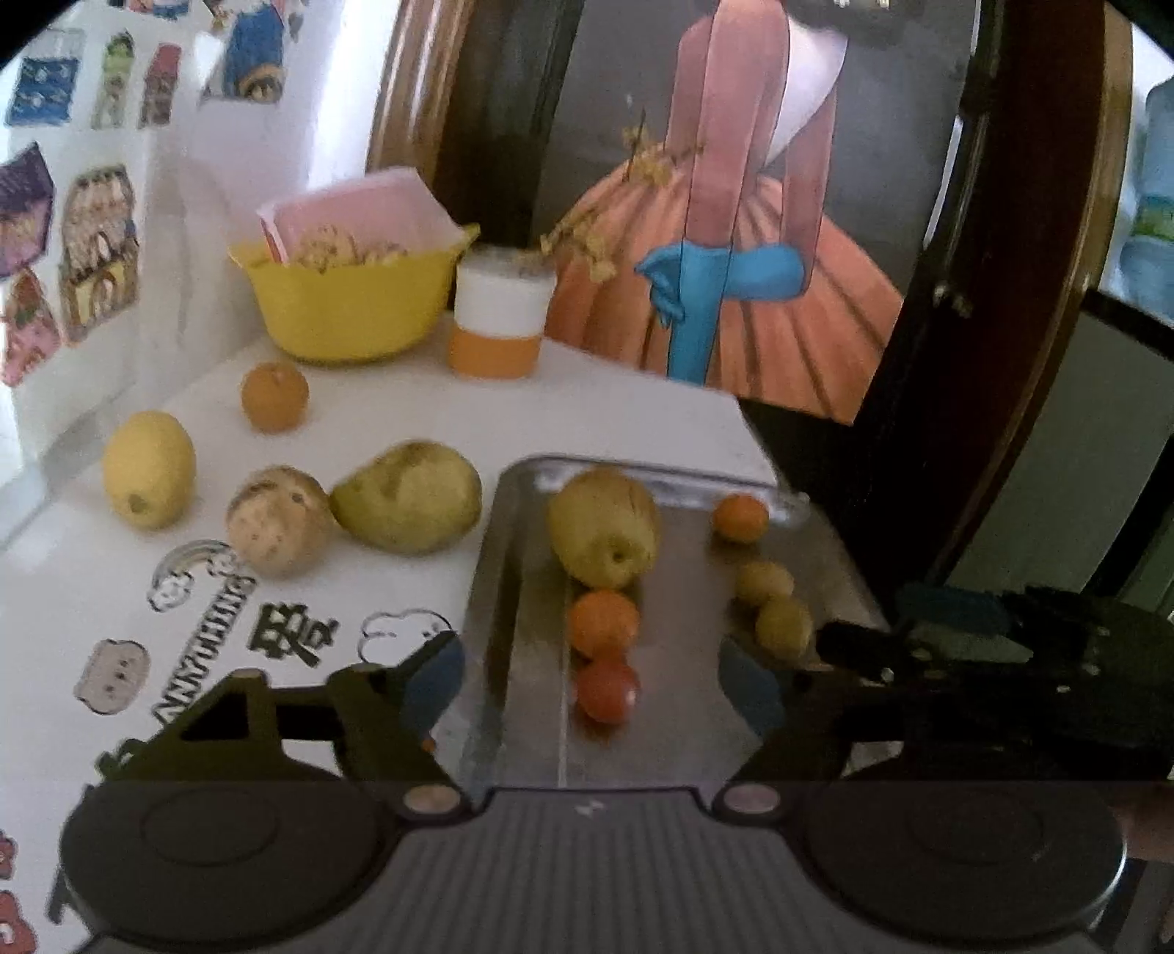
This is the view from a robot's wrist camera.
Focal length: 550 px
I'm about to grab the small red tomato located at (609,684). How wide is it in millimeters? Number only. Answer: 24
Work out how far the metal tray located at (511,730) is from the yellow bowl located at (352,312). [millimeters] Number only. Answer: 323
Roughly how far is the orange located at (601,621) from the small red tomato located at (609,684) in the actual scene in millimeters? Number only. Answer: 29
